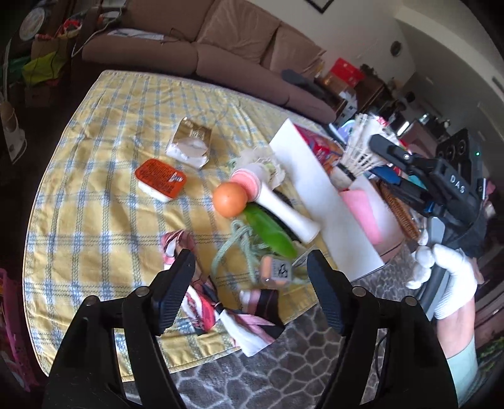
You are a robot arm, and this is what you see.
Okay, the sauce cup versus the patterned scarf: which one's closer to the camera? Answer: I'd say the patterned scarf.
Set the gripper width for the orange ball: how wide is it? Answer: roughly 38 mm
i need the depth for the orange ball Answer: Somewhere near 200 mm.
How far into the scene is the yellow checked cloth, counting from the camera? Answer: The camera is 151 mm from the yellow checked cloth.
